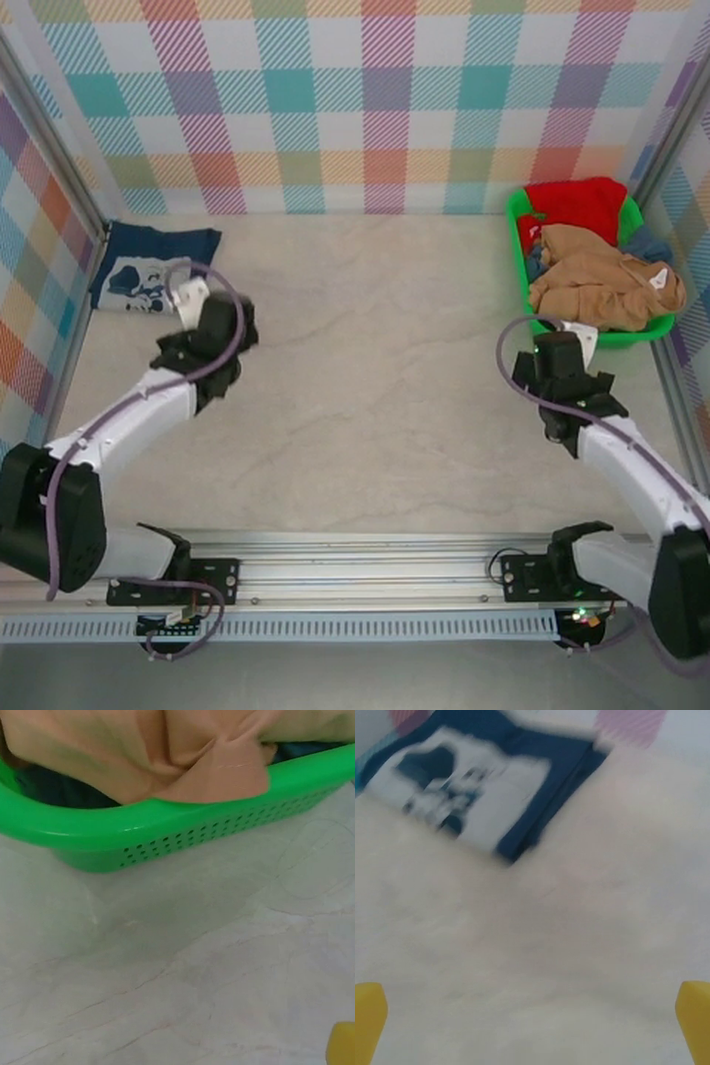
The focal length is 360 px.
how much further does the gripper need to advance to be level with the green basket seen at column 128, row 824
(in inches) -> 2.4 inches
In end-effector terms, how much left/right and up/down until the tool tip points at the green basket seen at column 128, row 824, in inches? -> 0.2 inches left / 1.7 inches up
